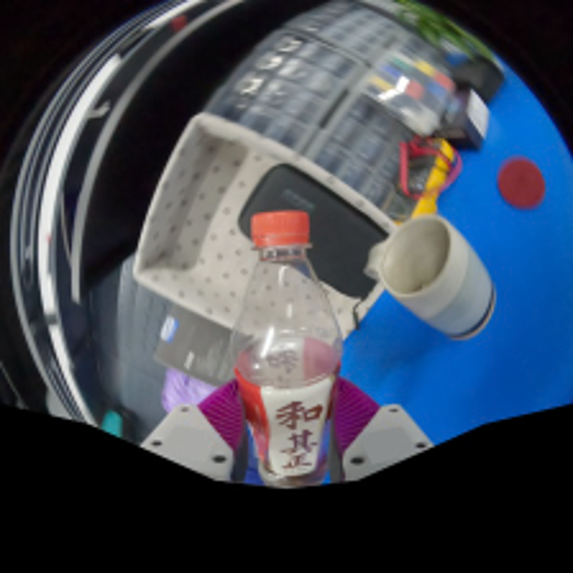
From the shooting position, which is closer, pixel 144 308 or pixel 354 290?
pixel 354 290

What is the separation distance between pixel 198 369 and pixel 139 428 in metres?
1.392

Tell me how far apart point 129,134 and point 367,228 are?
35.7cm

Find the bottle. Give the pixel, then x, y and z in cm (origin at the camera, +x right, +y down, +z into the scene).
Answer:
(295, 359), at (0.3, 3.3, 9.5)

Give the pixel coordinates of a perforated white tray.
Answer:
[218,205]

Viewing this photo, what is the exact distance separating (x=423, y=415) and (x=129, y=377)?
3.559 feet

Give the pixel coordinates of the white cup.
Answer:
(436,274)

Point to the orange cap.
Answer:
[282,231]

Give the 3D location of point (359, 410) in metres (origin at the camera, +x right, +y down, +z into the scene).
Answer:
(0.036, 0.062, 0.095)

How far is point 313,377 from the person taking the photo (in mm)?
96

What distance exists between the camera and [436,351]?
0.615ft

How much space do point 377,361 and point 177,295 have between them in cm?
29.0

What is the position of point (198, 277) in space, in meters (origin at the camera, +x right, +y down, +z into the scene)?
(-0.151, -0.013, 0.355)

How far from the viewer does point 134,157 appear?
0.790 ft

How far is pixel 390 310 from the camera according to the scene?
0.927 feet

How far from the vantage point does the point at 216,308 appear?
32.1 centimetres

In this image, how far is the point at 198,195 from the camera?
305 mm

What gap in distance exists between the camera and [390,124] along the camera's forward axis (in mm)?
279

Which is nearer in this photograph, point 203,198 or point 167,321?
point 203,198

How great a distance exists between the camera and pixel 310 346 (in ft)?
0.319

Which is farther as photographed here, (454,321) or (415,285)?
(415,285)
